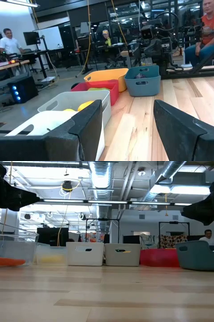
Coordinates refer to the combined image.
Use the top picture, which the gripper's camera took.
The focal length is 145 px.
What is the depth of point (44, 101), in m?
3.125
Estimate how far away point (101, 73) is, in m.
0.765
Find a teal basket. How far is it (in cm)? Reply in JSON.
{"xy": [143, 80], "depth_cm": 54.5}
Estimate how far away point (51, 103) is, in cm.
48.6
